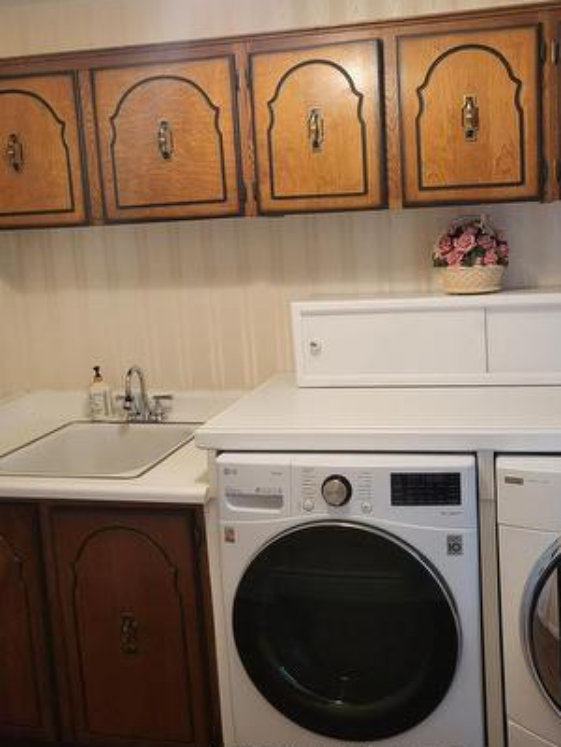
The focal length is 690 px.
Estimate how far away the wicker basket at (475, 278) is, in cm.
206.6
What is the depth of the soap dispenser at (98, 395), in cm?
251.6
